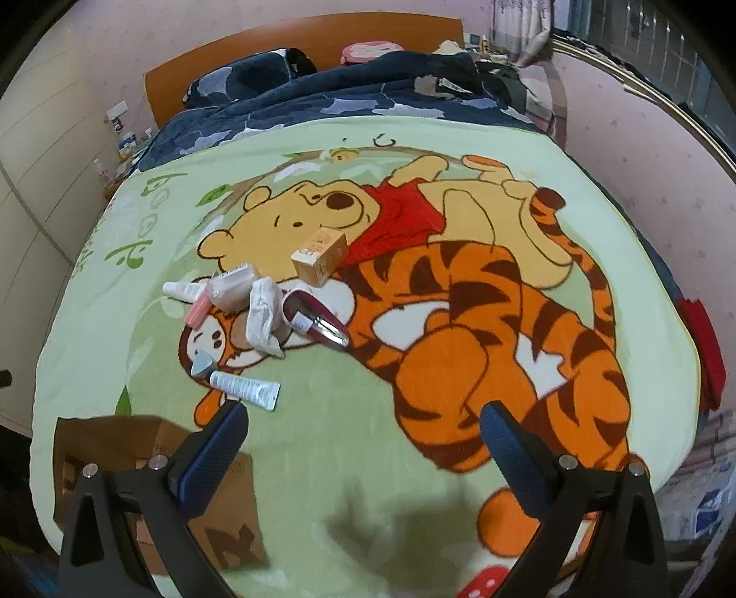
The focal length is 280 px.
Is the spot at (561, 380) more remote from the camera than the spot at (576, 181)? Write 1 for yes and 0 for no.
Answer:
0
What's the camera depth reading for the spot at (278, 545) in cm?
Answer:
23.8 centimeters from the camera.
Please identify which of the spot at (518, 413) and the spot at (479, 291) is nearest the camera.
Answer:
That's the spot at (518, 413).
